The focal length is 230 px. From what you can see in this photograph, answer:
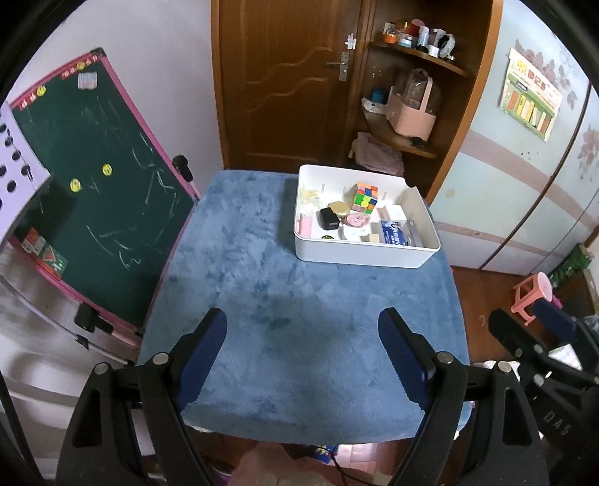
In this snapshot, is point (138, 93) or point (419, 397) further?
point (138, 93)

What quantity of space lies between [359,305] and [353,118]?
123.6 cm

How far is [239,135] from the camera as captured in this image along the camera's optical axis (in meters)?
1.418

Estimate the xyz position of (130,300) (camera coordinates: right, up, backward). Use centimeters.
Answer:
(-43.0, -12.6, -45.5)

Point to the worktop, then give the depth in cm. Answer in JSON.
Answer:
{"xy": [240, 262], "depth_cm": 46.7}

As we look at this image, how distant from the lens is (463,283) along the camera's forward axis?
49.42 inches

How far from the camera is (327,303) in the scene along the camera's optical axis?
425 mm

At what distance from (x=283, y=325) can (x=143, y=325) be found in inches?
15.90

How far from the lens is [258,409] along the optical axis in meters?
0.301

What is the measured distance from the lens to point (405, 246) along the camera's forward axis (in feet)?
1.359

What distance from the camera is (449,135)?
0.683 m

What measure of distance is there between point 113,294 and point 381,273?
0.626 metres

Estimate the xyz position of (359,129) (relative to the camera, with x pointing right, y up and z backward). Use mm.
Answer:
(372, 762, -1278)

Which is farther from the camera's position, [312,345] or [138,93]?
[138,93]

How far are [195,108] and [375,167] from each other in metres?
1.038

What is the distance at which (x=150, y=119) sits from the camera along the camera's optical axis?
2.253 feet

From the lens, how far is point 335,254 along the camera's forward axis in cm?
44.9

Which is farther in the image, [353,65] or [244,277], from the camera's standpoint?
[353,65]
